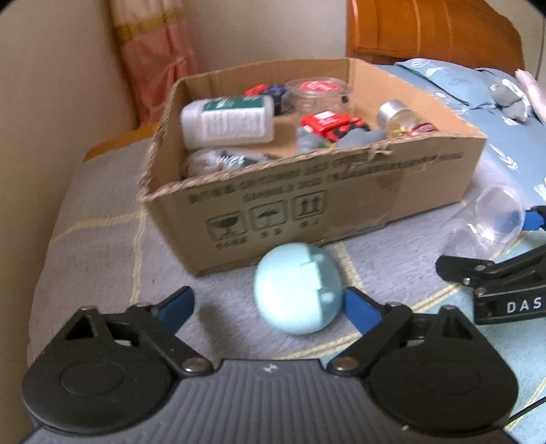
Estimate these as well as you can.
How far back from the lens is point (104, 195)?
23.6 cm.

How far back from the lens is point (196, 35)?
80.0 cm.

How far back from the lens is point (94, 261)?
18.2 cm.

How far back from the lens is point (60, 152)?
31.2 cm.

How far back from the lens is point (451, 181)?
16.3 cm.

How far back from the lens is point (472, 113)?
58.9 cm.

